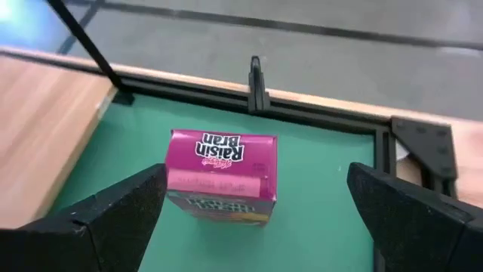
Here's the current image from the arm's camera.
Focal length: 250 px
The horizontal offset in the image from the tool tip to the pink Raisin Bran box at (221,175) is 2.2 cm left.
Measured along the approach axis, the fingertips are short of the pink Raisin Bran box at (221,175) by 2.9 cm.
